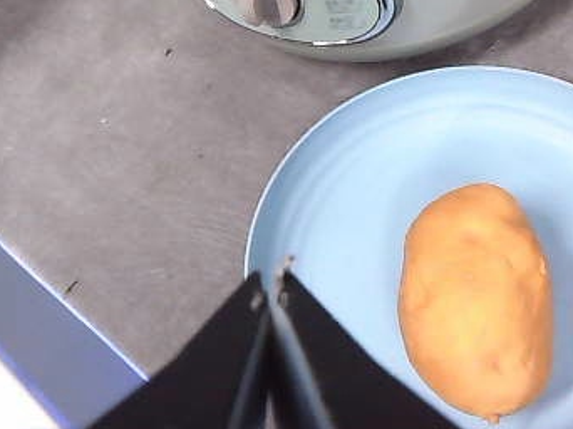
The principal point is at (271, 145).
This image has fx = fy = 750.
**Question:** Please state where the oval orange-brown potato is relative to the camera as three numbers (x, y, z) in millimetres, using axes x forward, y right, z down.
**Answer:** (290, 79, 56)

